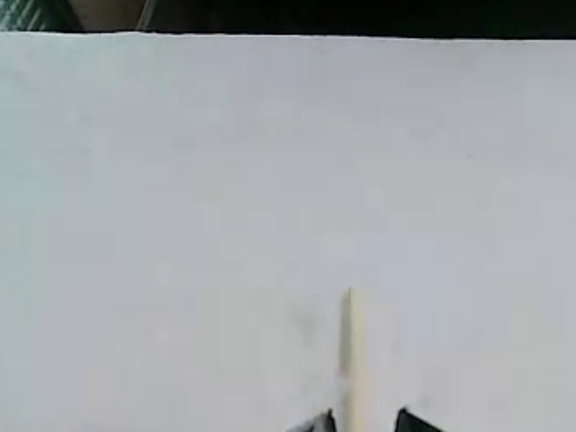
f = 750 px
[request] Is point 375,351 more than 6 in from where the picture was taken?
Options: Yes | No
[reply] Yes
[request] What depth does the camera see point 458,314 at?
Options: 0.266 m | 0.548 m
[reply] 0.266 m
